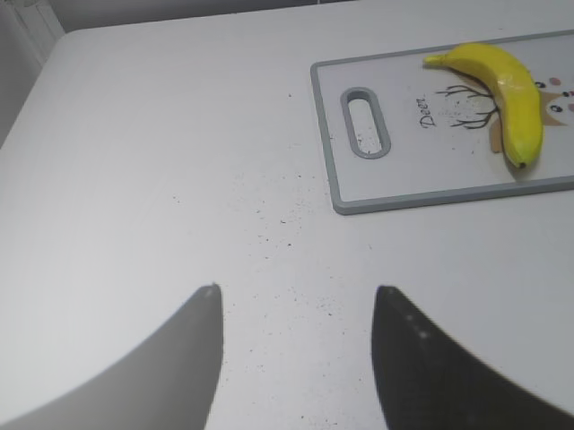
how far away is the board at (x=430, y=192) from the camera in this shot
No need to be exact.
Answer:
40 centimeters
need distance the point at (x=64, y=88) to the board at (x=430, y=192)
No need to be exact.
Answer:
46 centimeters
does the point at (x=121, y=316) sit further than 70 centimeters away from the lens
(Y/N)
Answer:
N
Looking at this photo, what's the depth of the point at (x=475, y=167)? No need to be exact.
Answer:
41 centimeters
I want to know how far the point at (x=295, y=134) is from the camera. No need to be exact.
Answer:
47 centimeters
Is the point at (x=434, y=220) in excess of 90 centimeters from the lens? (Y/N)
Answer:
N
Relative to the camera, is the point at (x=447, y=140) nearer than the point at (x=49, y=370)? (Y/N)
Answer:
N
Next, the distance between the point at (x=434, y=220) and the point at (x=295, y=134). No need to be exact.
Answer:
17 centimeters
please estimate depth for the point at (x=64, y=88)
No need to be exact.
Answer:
56 centimeters
